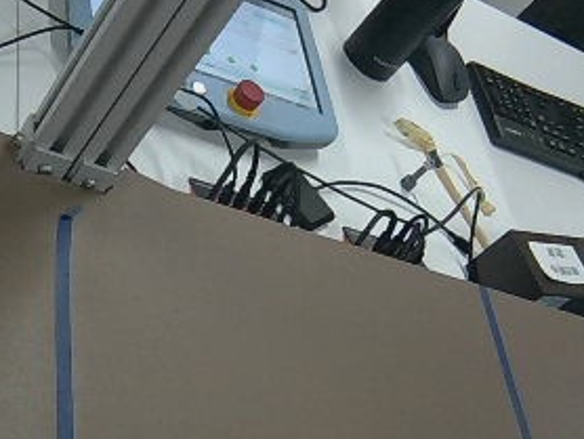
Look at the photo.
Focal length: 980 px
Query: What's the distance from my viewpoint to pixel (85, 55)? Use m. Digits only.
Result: 0.575
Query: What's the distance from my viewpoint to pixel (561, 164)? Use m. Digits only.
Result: 1.341
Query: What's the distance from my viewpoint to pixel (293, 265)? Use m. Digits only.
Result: 0.739
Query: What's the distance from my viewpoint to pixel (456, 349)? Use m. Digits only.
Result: 0.798
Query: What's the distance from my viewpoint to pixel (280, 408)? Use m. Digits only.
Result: 0.643
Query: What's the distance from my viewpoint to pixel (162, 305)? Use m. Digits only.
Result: 0.635
